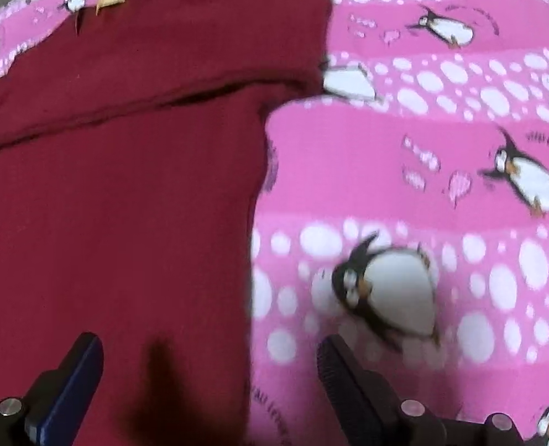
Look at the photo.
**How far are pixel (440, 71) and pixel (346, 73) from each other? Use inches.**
approximately 2.8 in

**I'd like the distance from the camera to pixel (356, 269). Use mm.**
approximately 152 mm

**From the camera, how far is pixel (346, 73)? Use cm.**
approximately 21.6 cm

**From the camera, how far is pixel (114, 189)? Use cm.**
approximately 20.3 cm

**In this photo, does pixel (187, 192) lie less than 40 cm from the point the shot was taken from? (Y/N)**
Y

